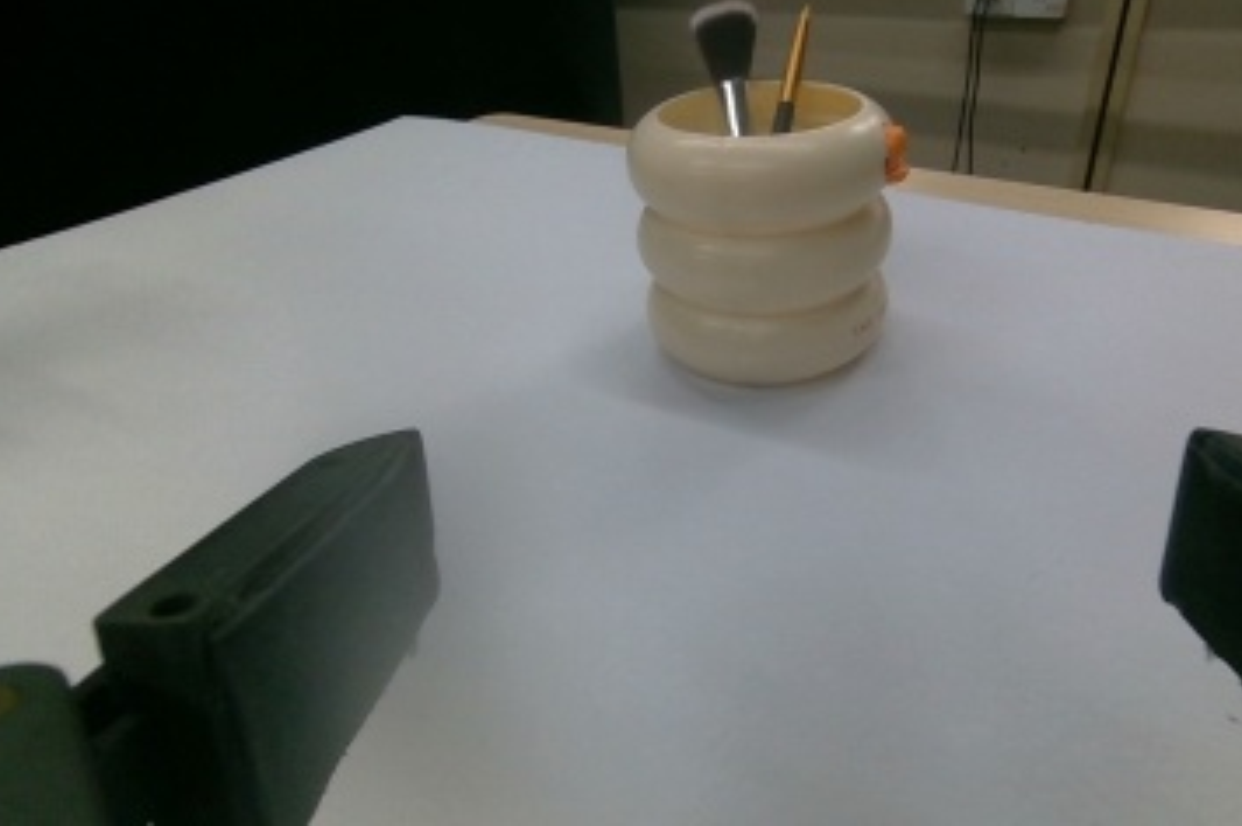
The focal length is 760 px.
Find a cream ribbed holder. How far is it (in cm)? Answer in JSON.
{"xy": [764, 222], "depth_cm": 26.0}
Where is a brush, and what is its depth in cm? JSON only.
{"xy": [722, 22], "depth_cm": 30.0}
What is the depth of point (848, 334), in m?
0.296
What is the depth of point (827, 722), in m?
0.187
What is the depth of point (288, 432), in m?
0.300
